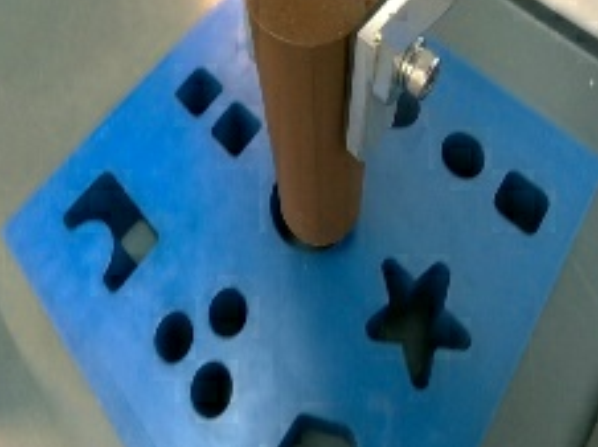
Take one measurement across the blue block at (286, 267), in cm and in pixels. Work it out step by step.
Actual size ≈ 24.0 cm
Edges: (65, 165), (511, 371)
Apparent size = √((511 - 65)² + (371 - 165)²) = 491 px
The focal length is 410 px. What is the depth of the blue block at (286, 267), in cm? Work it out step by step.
Depth = focal length · actual size / apparent size = 410 · 24.0 / 491 = 20.0 cm
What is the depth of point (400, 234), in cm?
20.3
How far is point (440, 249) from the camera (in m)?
0.20
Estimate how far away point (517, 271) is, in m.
0.19
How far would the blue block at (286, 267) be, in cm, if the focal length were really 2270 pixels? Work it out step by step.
Depth = focal length · actual size / apparent size = 2270 · 24.0 / 491 = 111.0 cm
